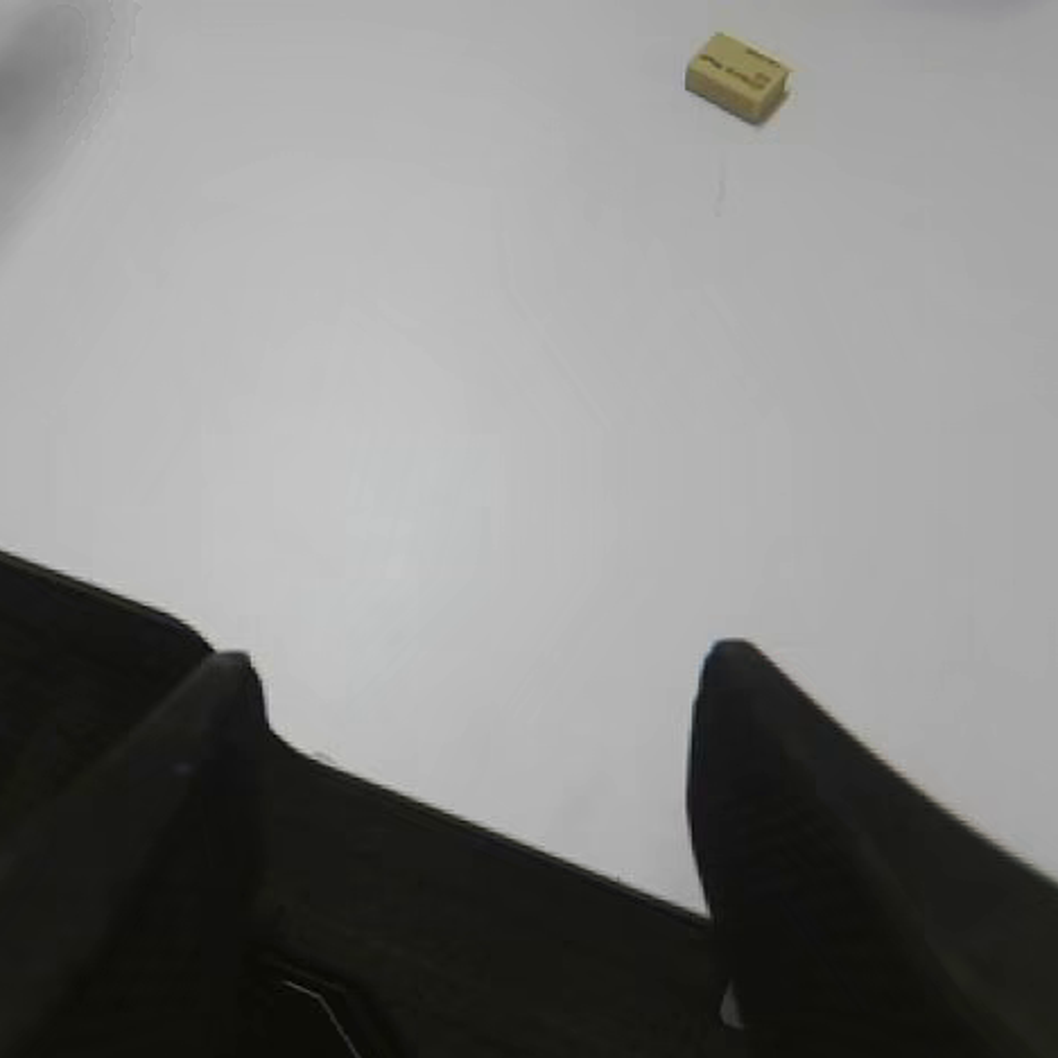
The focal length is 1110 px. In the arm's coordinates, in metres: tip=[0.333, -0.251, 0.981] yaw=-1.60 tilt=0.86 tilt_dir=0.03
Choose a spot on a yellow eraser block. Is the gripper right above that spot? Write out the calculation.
Yellow eraser block: at (729, 73)
Going straight down, the gripper lands at: (540, 972)
Gap right in the picture ≈ 0.081 m
Gap up in the picture ≈ 0.274 m
Picture right, in the arm's axes = (cos(yaw), sin(yaw)) = (cos(-1.60), sin(-1.60)) = (-0.029, -1.000)
Picture up, in the arm's axes = (-sin(yaw), cos(yaw)) = (1.000, -0.029)
Move = gap right * picture right + gap up * picture up = 0.081 * (-0.029, -1.000) + 0.274 * (1.000, -0.029) = (0.272, -0.089) m
New position = tip + move = (0.333, -0.251) + (0.272, -0.089) = (0.605, -0.340) m
Distance to move = sqrt(0.272^2 + (-0.089)^2) = 0.286 m
Lined up (within 0.02 m)? 0.286 >= 0.02, so no
